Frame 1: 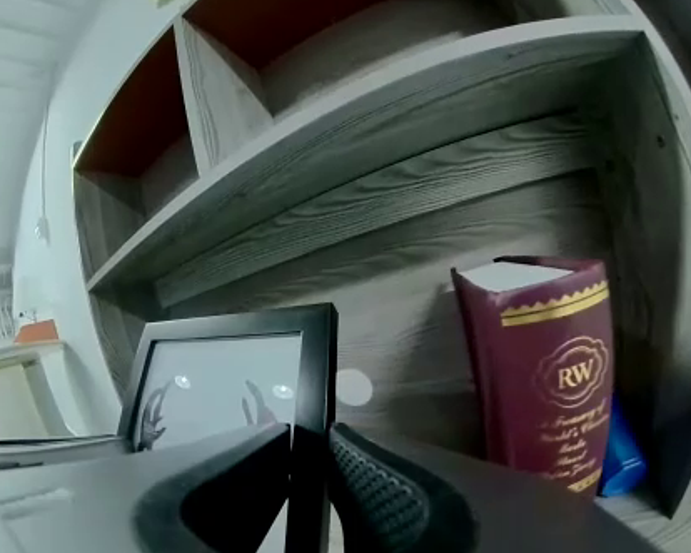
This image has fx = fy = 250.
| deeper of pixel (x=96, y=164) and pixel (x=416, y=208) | pixel (x=96, y=164) |
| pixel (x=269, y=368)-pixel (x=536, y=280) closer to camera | pixel (x=536, y=280) |
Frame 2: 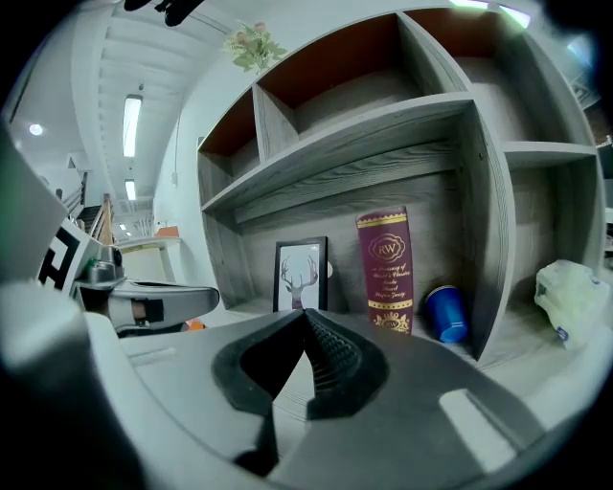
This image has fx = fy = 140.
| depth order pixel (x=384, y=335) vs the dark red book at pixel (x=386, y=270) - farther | the dark red book at pixel (x=386, y=270) |
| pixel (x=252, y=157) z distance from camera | 41 cm |
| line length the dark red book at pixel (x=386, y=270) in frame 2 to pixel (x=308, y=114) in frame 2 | 39 cm |
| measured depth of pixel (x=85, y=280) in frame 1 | 26 cm |
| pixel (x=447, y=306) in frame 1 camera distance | 24 cm |
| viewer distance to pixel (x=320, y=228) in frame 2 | 33 cm |
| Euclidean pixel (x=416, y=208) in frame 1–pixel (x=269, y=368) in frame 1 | 19 cm |
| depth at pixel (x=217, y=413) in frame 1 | 12 cm |
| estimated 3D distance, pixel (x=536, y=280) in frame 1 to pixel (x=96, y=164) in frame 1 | 54 cm |
